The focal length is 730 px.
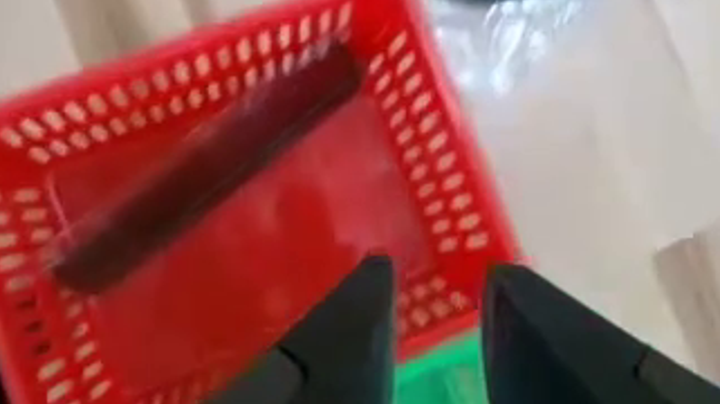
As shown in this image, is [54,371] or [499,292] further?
[54,371]

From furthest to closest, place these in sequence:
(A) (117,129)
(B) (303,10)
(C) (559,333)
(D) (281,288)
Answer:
(D) (281,288) → (A) (117,129) → (B) (303,10) → (C) (559,333)

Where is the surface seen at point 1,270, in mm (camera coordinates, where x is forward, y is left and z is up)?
(220, 107, -20)

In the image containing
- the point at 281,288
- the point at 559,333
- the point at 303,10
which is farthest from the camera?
the point at 281,288

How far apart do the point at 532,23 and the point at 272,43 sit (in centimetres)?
11.1

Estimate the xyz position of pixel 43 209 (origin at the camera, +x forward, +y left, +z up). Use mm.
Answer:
(258, 111, -3)

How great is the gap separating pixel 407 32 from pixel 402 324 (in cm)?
9.4

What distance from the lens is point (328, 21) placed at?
0.23 m

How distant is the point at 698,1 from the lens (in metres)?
0.29

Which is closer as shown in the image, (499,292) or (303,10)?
(499,292)

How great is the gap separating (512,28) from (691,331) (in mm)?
140

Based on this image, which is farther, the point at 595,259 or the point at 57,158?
the point at 595,259

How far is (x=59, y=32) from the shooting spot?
0.876ft

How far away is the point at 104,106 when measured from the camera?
23.2 cm

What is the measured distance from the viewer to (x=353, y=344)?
0.245 feet

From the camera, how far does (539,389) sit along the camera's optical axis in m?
0.08

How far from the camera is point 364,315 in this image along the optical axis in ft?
0.27

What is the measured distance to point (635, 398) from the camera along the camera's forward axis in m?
0.06

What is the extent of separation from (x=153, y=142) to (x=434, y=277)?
0.375 ft

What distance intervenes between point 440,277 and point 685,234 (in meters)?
0.10

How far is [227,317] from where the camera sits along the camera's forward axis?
27.1 cm

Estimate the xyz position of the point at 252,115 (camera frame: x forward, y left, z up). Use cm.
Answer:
(25.2, 3.7, 3.0)

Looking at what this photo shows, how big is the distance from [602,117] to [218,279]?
0.16 metres
